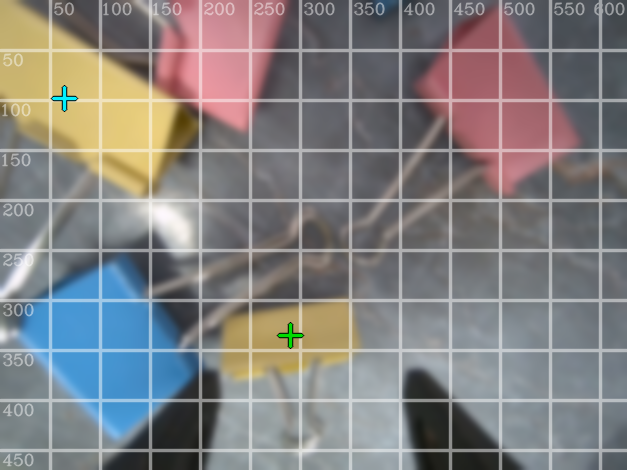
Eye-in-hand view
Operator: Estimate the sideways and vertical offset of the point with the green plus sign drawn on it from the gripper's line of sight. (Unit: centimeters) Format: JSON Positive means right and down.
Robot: {"right_cm": -0.6, "down_cm": -1.1}
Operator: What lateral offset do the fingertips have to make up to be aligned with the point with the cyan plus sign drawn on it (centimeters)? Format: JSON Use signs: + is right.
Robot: {"right_cm": -5.9}
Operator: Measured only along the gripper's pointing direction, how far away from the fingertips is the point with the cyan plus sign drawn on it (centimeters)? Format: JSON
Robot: {"result_cm": 0.9}
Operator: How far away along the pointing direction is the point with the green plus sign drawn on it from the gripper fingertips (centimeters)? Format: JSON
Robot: {"result_cm": 1.0}
